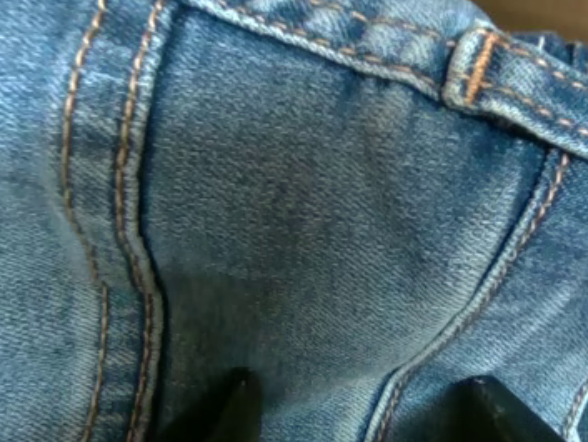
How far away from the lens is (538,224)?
0.231 ft

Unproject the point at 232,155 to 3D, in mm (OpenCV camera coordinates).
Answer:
(-9, -10, 81)

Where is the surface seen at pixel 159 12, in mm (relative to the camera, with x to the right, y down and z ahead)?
(-19, -30, 80)

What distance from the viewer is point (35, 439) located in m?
0.097

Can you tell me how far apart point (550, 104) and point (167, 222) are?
0.059 m

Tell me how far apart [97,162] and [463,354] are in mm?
63

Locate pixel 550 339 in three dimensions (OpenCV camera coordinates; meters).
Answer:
(0.040, 0.019, 0.081)

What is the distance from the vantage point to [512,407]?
0.246 ft

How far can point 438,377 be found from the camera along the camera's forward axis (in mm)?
87

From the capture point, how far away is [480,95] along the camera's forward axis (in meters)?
0.069

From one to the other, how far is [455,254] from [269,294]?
0.030 m

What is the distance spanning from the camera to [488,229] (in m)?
0.072

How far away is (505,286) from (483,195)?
0.046 feet

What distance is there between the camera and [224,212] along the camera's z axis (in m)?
0.084

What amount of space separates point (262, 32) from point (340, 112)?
0.016 meters

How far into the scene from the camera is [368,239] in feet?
0.260

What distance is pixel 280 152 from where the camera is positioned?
0.080m

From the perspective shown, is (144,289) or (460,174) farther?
(144,289)

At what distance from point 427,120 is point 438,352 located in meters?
0.037
